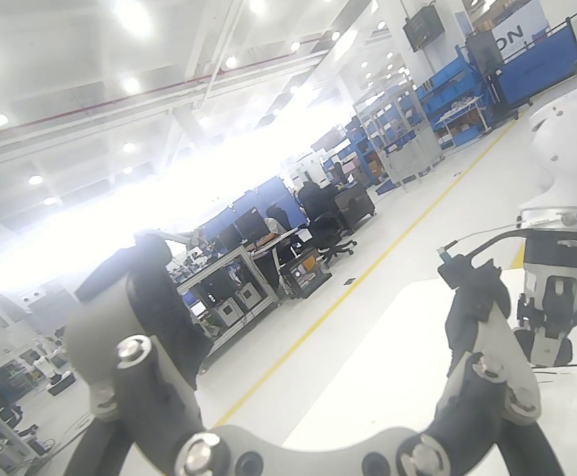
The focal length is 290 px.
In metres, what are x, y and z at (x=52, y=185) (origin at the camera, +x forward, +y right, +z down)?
(6.571, -4.690, -1.004)

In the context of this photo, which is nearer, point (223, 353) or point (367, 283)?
point (367, 283)

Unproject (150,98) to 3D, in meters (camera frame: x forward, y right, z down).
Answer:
(6.236, -2.613, -2.659)

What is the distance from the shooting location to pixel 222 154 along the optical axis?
6.832 metres

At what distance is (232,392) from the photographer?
7.825 ft

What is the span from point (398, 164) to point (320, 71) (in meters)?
3.045

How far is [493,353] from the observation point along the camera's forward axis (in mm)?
79

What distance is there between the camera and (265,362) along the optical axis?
8.198 feet

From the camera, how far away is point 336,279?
10.843 ft

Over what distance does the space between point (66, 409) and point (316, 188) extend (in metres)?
5.197

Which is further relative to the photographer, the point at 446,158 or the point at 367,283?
the point at 446,158

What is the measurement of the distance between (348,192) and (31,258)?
6.386 meters

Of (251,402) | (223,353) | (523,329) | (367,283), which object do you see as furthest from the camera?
(223,353)

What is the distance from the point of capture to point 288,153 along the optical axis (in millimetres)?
6894

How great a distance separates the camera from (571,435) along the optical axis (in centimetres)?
31.5

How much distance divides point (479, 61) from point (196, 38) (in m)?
5.040

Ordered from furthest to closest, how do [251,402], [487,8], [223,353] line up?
1. [487,8]
2. [223,353]
3. [251,402]

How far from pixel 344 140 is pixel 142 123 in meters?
4.172

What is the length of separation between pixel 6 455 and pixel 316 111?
7.344 meters

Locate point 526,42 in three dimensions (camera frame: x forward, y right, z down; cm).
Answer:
(497.7, 413.9, -336.1)

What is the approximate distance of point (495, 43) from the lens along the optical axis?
5.190 meters

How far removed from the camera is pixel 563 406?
347 mm
